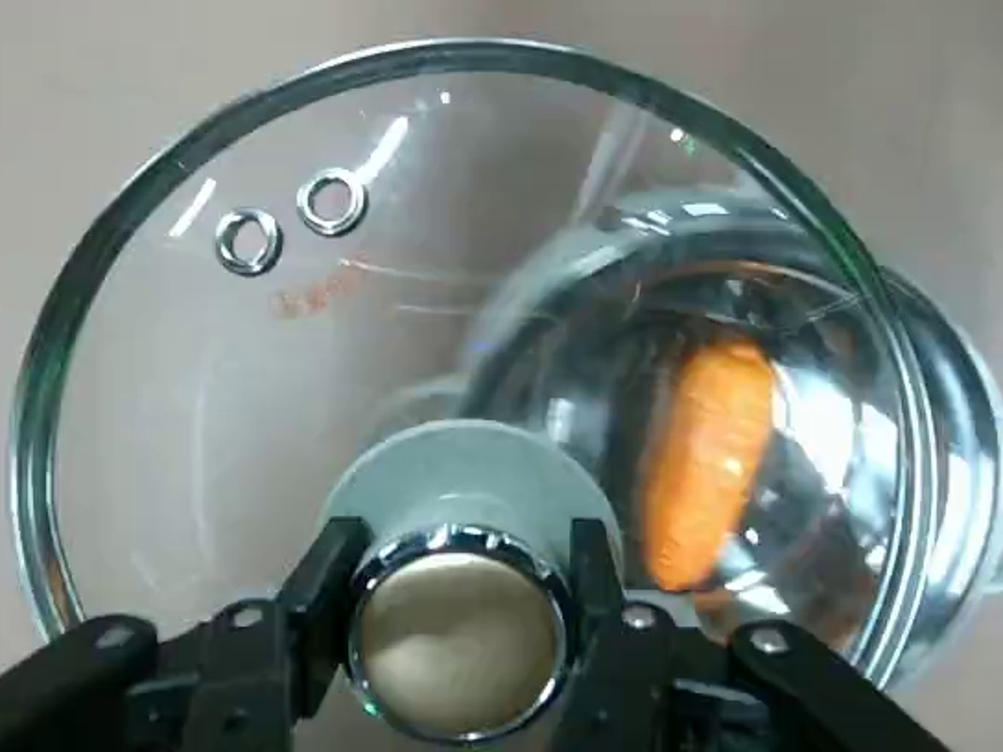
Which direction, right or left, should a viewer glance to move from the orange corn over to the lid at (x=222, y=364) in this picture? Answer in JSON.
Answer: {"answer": "left"}
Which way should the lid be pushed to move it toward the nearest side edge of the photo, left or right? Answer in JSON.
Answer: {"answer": "left"}
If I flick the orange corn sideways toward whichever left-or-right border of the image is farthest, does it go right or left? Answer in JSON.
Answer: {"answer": "left"}
